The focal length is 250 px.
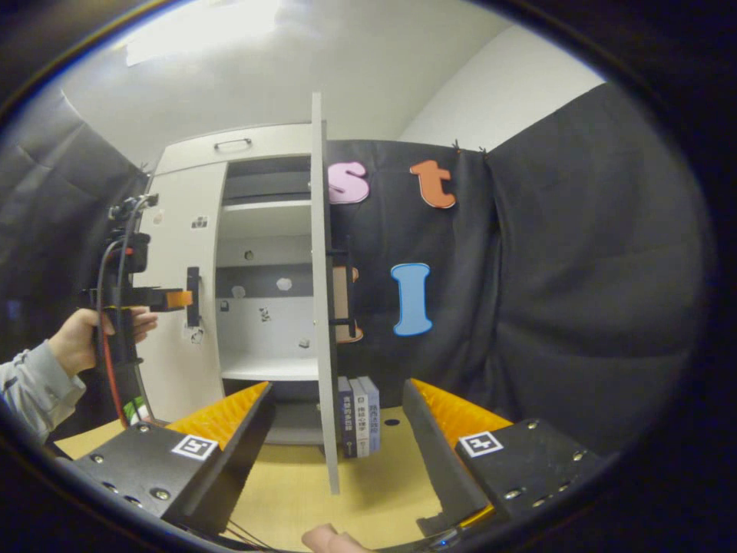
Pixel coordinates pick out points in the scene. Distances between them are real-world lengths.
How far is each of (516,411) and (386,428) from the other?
610 mm

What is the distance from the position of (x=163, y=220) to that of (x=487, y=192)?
1.33 m

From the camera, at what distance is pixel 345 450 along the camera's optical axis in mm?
517

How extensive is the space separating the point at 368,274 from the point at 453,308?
39.5 cm

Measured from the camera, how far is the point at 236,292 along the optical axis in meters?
0.77

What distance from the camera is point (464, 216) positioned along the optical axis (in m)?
1.06

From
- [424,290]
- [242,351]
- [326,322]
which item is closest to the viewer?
[326,322]

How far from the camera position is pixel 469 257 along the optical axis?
1.02m

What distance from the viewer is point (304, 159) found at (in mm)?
626

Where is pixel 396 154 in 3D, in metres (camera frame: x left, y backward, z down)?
(-0.151, -1.051, -0.662)

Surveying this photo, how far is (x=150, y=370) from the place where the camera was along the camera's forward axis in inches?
15.92

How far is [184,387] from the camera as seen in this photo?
0.43 metres

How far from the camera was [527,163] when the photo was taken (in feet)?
2.79

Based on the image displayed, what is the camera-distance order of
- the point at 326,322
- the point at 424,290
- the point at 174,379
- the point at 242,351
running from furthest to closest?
the point at 424,290 → the point at 242,351 → the point at 174,379 → the point at 326,322

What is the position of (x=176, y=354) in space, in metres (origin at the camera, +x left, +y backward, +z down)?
(0.467, -0.440, 0.219)

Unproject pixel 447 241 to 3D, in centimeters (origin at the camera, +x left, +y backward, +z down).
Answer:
(-35.4, -104.3, -17.5)

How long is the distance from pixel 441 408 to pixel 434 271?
3.052ft

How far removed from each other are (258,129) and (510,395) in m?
1.51

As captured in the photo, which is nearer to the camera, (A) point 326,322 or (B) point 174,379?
(A) point 326,322

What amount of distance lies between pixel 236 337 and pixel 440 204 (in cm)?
104.9

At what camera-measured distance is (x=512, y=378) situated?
86.7 cm

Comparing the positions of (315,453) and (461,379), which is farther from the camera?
(461,379)

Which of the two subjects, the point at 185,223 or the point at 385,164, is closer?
the point at 185,223
